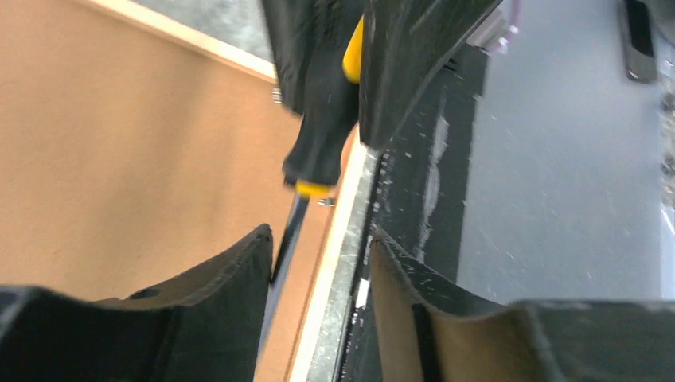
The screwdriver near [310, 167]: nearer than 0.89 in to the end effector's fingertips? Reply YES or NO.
NO
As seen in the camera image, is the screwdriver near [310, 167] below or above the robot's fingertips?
above
